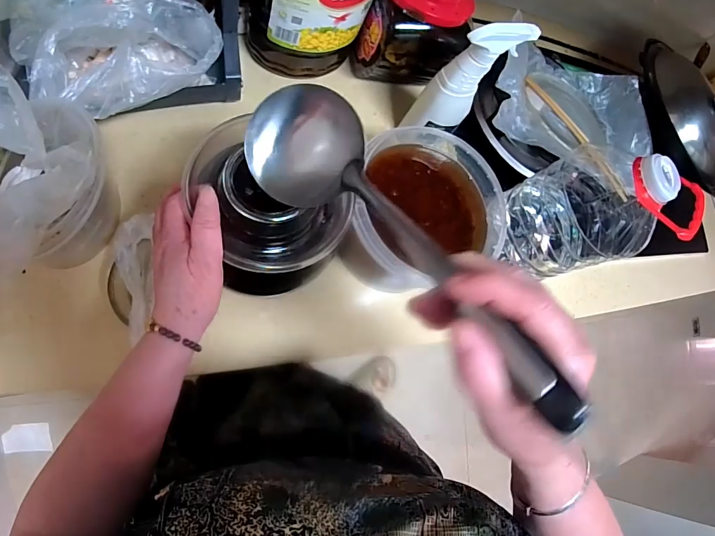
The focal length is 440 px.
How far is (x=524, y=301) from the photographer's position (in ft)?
0.601

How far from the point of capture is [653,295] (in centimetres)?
74.0

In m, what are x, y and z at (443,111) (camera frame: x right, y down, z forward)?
(0.114, -0.202, 0.530)

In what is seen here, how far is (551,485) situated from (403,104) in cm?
55.5

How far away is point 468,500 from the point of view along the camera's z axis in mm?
239

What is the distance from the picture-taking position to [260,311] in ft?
1.676

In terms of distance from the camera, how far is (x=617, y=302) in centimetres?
69.1

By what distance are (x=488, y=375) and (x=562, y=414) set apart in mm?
40

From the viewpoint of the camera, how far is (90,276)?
0.460 metres

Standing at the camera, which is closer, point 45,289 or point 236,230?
point 236,230

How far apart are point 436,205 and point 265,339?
10.10 inches

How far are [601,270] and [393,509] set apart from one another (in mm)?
656

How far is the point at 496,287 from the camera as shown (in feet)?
0.617

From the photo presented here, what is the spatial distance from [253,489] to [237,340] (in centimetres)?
29.2

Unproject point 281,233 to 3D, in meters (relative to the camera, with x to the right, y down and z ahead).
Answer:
(-0.065, -0.030, 0.370)

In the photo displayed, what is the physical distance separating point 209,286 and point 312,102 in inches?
6.09

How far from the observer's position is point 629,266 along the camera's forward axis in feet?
2.410

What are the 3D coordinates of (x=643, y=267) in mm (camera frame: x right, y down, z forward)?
(589, -20, 752)

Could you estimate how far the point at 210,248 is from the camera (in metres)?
0.311
